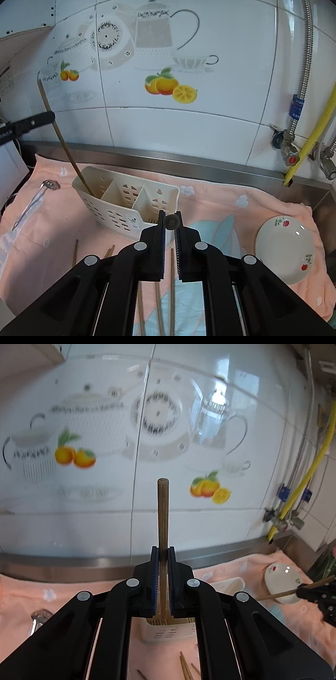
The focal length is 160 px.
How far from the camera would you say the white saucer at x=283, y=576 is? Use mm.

436 mm or so.

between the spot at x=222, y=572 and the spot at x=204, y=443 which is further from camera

It would be the spot at x=222, y=572.

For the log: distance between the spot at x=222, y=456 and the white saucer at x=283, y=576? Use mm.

About 500 mm apart.

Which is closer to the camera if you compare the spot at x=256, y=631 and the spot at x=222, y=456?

The spot at x=256, y=631 is the nearer one.

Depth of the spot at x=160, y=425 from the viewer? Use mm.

The spot at x=160, y=425 sits about 207 mm away.

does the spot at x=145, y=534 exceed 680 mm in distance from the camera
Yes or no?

no

